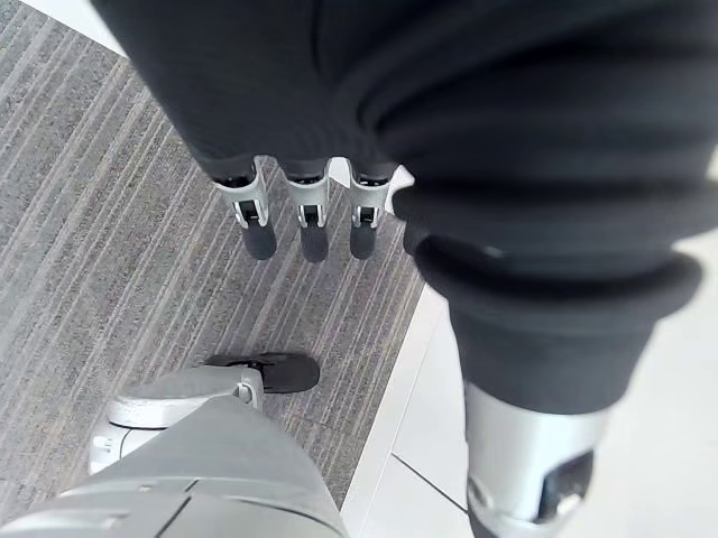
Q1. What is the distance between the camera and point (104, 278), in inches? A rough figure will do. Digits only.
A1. 20

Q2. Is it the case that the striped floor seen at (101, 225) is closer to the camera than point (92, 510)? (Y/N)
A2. N

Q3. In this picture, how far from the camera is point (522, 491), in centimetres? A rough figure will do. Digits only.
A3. 7

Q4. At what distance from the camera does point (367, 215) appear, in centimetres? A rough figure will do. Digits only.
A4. 17

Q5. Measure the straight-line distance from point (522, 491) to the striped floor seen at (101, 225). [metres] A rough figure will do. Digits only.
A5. 0.63

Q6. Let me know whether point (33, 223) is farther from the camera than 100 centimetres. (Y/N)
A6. N

